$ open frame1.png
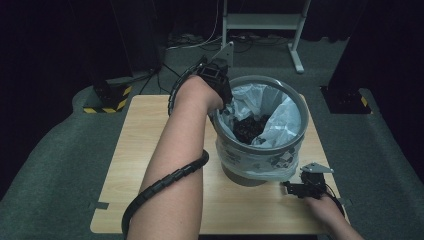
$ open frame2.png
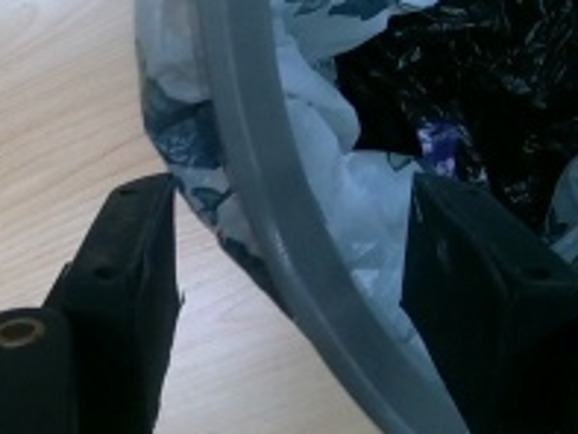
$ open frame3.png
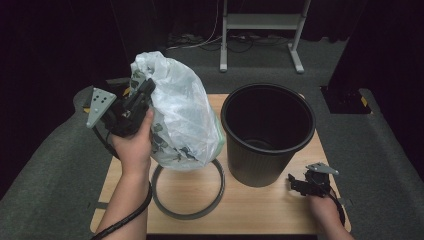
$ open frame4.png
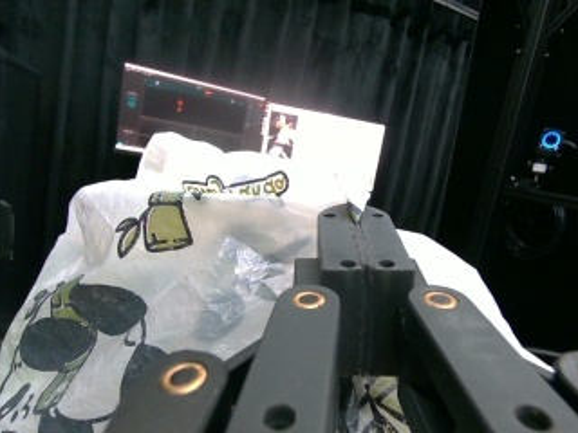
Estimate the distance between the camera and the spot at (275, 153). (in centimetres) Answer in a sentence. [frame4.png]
The range from the camera to the spot at (275, 153) is 189.1 cm.
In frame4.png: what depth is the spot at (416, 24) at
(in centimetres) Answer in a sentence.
Along the camera's viewing axis, the spot at (416, 24) is 228.7 cm out.
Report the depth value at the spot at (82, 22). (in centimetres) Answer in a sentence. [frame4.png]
Seen from the camera, the spot at (82, 22) lies at a depth of 173.8 cm.
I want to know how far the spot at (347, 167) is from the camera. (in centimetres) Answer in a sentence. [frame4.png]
The estimated depth of the spot at (347, 167) from the camera is 191.9 cm.
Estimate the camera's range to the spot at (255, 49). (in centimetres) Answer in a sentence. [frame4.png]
The spot at (255, 49) has a depth from the camera of 199.3 cm.
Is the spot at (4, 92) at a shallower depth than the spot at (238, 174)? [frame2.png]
nope
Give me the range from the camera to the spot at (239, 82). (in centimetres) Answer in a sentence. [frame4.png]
Looking through the camera, the spot at (239, 82) is about 199.6 cm away.
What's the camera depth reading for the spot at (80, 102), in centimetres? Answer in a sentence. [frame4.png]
Relative to the camera, the spot at (80, 102) sits at a depth of 180.0 cm.
